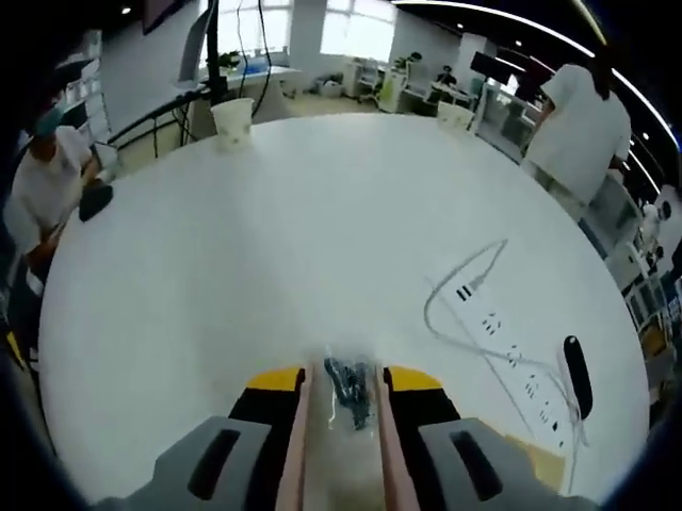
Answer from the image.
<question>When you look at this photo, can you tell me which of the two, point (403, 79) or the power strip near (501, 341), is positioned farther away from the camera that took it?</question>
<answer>Point (403, 79) is the more distant one.</answer>
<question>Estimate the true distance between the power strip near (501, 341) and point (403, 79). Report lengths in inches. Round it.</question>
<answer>Estimated: 145 in.</answer>
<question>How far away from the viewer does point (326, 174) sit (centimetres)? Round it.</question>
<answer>It's about 29 cm away.</answer>
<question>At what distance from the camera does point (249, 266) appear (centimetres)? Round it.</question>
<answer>About 19 cm from the camera.</answer>
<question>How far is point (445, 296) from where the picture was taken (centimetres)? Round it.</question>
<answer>The camera is 19 cm from point (445, 296).</answer>
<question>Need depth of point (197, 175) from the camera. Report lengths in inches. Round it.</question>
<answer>I'd say 11 in.</answer>
